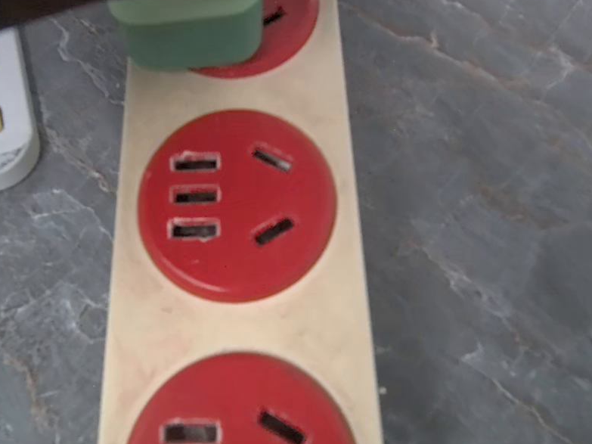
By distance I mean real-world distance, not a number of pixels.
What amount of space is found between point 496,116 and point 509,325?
61 mm

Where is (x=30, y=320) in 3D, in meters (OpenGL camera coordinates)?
(-0.066, -0.023, -0.118)

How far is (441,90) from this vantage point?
161 mm

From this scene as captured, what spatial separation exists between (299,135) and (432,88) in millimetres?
76

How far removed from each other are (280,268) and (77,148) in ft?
0.279

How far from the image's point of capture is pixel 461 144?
0.153 metres

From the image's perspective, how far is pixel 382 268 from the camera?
0.435 ft

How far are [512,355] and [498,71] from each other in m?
0.084

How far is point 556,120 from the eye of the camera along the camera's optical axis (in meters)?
0.159

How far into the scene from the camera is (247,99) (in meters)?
0.105

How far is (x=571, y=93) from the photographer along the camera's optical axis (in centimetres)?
16.4

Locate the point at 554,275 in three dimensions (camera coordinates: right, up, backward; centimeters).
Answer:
(6.4, -1.3, -13.6)

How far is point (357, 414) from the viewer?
8.2 centimetres

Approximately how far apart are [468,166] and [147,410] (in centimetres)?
11.0

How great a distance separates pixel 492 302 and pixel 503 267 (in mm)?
10

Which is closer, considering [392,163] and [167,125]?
[167,125]

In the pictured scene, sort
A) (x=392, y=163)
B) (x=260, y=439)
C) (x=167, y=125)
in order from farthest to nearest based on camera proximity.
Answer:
(x=392, y=163) > (x=167, y=125) > (x=260, y=439)

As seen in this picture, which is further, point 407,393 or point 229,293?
point 407,393

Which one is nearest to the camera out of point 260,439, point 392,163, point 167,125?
point 260,439

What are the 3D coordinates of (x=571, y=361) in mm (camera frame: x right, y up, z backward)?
(64, -31, -126)

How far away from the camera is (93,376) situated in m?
0.113

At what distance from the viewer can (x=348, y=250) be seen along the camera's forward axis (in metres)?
0.094

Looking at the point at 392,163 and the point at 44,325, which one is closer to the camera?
the point at 44,325
